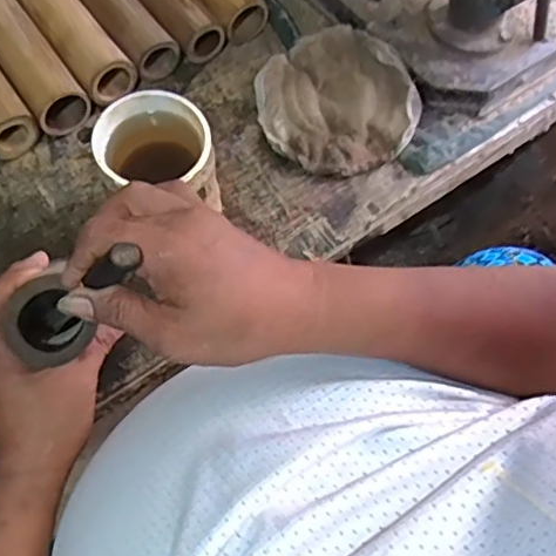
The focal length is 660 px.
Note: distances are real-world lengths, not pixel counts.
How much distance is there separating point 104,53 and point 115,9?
7.2 centimetres

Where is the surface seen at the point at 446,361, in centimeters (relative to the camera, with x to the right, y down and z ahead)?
(9.1, 4.5, 36.9)

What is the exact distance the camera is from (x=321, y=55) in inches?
27.67

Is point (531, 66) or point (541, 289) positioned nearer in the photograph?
point (541, 289)

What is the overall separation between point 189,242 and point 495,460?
6.87 inches

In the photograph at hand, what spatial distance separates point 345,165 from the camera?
649 millimetres

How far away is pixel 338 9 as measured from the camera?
709 millimetres

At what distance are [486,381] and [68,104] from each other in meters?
0.50

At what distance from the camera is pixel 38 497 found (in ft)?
1.37

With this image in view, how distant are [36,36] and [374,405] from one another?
528 millimetres

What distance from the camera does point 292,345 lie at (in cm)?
35.1

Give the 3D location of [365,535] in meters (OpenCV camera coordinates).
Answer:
(0.039, 0.116, 0.306)

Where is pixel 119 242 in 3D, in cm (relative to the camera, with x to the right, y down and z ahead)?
(-8.0, -1.8, 32.7)

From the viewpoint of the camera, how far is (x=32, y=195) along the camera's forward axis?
2.086 feet

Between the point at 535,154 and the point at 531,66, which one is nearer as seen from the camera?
the point at 531,66

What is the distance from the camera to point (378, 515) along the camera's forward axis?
0.31m

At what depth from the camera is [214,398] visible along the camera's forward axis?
0.39 metres

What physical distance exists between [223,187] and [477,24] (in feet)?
0.96

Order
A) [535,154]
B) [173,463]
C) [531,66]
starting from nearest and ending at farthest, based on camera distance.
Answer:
[173,463], [531,66], [535,154]

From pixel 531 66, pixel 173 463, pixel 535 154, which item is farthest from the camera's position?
pixel 535 154

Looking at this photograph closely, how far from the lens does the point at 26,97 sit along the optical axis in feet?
2.09

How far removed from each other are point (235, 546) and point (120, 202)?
0.630 feet
